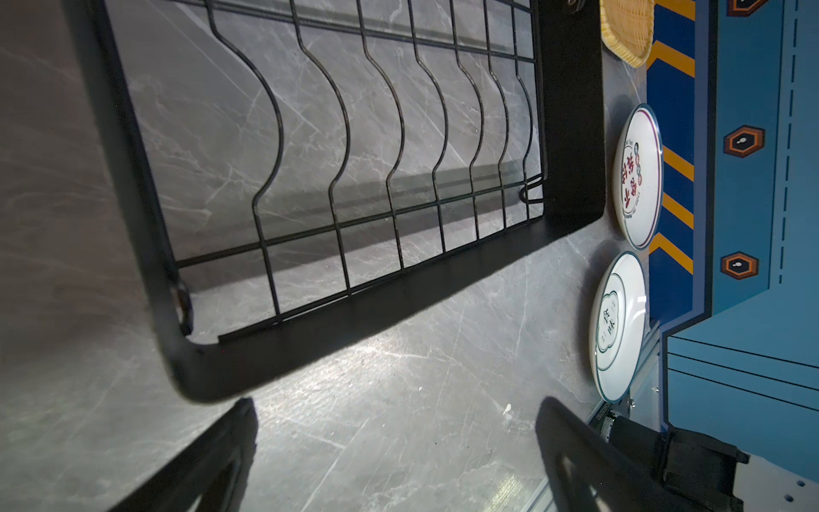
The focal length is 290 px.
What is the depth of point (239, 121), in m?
0.138
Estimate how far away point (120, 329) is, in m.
0.118
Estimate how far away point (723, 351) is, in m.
0.542
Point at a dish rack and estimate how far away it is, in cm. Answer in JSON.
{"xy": [576, 148], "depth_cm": 23.7}
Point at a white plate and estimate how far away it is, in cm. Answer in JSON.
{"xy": [618, 312], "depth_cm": 44.4}
